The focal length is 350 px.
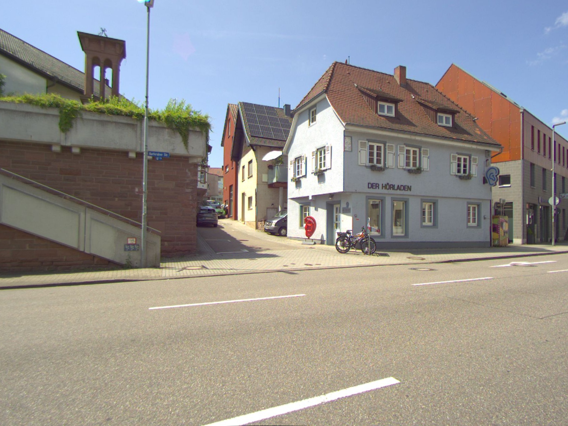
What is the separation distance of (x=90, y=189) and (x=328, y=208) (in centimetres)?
1153

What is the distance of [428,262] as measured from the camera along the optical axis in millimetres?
13265

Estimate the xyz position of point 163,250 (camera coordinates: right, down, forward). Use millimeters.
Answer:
(-4863, 1455, 13948)

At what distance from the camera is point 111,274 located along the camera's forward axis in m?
9.45

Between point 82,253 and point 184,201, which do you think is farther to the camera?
point 184,201

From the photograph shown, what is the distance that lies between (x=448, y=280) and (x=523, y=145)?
78.6 feet

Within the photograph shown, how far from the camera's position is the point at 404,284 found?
805 centimetres

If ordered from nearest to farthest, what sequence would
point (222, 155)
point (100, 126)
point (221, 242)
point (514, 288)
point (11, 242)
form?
point (514, 288) < point (11, 242) < point (100, 126) < point (221, 242) < point (222, 155)

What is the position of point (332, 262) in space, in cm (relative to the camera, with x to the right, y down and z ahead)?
(170, 170, 1242)

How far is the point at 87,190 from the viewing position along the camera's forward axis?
506 inches

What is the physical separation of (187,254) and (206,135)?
4877mm

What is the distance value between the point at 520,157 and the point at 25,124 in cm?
3004

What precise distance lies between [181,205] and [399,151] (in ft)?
37.0

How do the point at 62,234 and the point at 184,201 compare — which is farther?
the point at 184,201

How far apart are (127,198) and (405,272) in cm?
1036

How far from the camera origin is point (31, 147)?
12.1 m

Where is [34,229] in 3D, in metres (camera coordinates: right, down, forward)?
(-7.14, 0.44, 9.76)

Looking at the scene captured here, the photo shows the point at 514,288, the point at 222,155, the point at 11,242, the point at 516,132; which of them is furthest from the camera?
the point at 222,155

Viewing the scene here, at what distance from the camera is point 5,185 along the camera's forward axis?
31.3 ft

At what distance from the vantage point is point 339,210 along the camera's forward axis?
17929mm

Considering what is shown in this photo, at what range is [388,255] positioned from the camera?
14.8m

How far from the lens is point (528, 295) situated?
701 cm

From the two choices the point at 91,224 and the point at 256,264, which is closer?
the point at 91,224
